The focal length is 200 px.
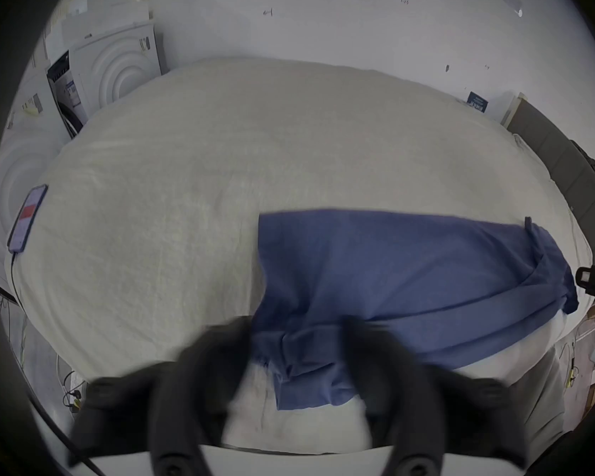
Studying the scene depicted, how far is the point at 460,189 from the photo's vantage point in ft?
0.848

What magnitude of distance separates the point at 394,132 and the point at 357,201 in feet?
0.731

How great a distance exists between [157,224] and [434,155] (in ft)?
1.456

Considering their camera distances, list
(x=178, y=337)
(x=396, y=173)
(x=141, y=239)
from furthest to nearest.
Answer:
(x=396, y=173)
(x=141, y=239)
(x=178, y=337)

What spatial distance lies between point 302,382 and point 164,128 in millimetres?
418

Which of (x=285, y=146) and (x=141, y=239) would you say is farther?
(x=285, y=146)

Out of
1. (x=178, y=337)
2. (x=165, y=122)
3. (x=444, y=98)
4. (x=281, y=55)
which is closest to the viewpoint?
(x=178, y=337)

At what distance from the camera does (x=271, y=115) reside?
1.002ft

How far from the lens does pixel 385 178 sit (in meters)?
0.245

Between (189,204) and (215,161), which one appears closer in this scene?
(189,204)

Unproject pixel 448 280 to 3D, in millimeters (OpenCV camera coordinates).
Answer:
(162, 48, 174)

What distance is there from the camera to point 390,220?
20.2 centimetres

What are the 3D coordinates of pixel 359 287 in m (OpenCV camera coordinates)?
(0.052, 0.042, 0.161)

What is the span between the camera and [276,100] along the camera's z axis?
344 millimetres

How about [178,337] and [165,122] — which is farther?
[165,122]

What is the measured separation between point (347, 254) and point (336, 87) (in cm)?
49.1

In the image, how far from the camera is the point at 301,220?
190 millimetres

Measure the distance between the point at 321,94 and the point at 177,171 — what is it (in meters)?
0.364

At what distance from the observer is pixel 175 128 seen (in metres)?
0.279

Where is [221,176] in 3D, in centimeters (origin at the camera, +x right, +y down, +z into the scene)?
(-9.0, -7.3, 22.1)

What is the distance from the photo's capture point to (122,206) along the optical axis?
189mm

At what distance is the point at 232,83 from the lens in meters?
0.409

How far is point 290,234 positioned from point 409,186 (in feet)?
0.608
